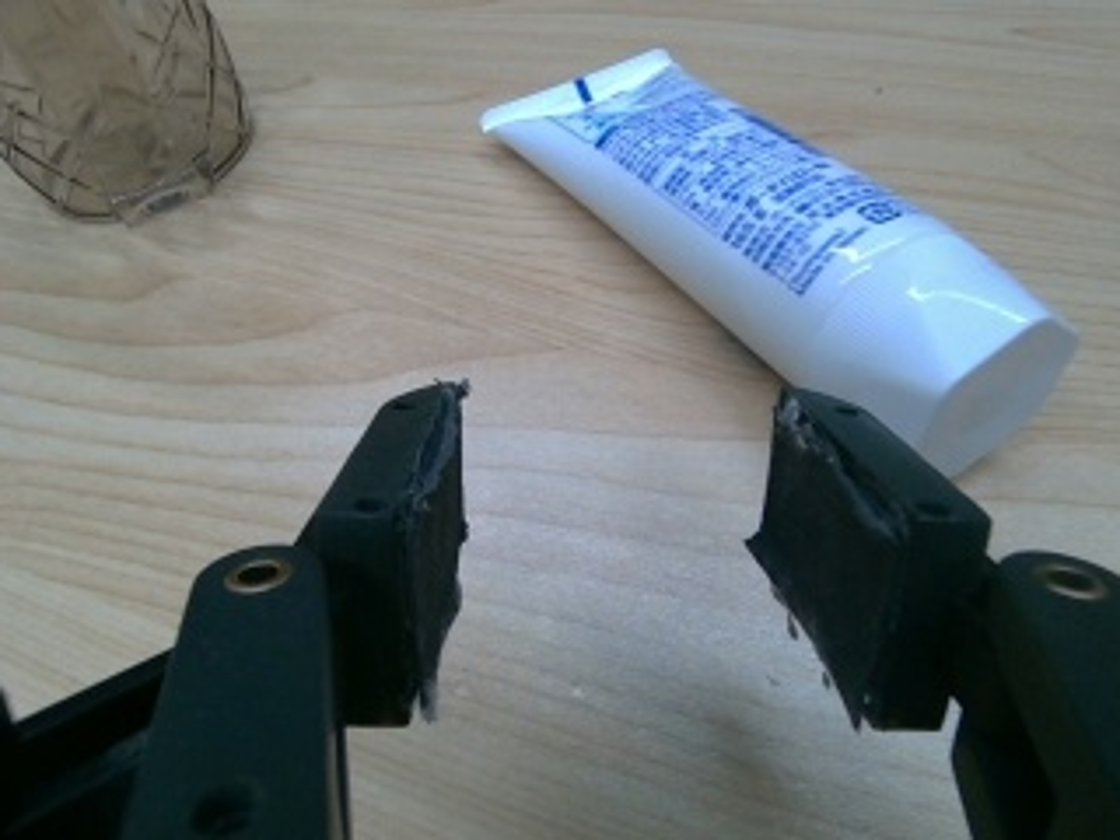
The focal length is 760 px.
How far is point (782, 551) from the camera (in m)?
0.097
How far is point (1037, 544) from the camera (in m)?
0.138
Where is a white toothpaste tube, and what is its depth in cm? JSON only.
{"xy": [887, 320], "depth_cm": 12.6}
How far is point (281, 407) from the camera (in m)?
0.176
